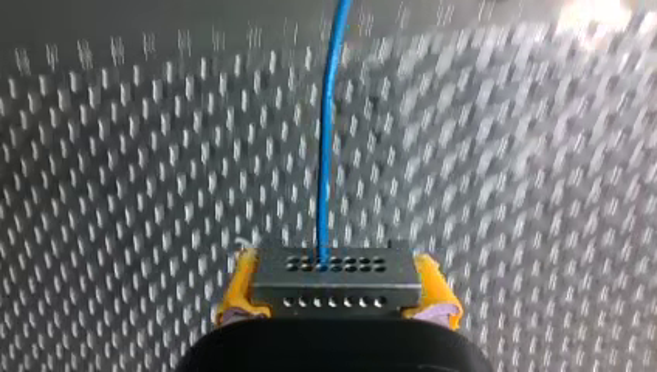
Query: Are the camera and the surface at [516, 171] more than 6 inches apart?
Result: Yes
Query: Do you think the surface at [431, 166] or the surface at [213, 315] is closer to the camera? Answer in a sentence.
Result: It's the surface at [431, 166].
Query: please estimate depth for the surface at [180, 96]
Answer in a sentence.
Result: The camera is 10.5 inches from the surface at [180, 96].
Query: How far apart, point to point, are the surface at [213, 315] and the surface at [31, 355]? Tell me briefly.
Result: Looks like 6.2 inches.
